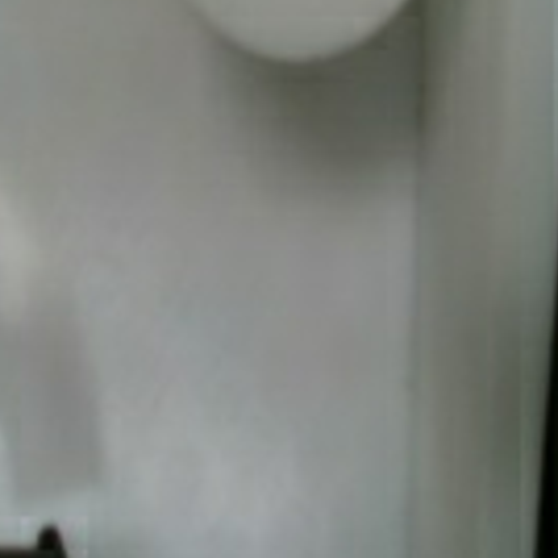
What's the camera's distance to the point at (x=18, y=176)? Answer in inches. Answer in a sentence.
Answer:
It's 3.5 inches away.
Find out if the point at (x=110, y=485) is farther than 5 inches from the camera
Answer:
No.
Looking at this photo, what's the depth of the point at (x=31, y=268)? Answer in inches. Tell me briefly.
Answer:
About 3.6 inches from the camera.
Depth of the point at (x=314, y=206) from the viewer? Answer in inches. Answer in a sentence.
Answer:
That's 3.7 inches.
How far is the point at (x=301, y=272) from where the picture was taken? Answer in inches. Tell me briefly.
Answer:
Depth: 3.8 inches.
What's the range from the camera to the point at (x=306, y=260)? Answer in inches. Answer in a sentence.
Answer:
That's 3.8 inches.
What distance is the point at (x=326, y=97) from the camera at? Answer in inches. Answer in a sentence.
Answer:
That's 3.6 inches.
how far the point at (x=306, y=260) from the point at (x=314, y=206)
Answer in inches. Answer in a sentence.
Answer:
It's about 0.2 inches.
